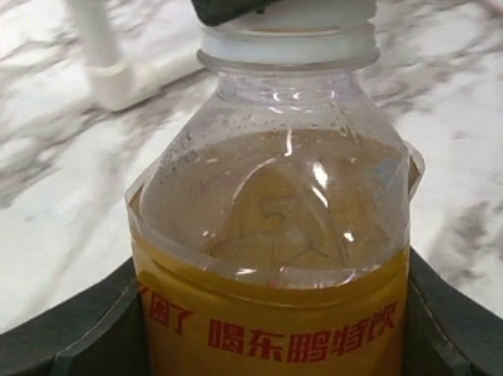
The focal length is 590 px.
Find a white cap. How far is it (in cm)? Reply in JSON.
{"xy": [322, 26], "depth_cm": 9.2}
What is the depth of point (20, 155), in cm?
44.9
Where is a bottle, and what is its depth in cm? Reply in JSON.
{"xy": [268, 219], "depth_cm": 9.2}
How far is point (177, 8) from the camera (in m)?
0.570
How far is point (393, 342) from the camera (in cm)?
10.3
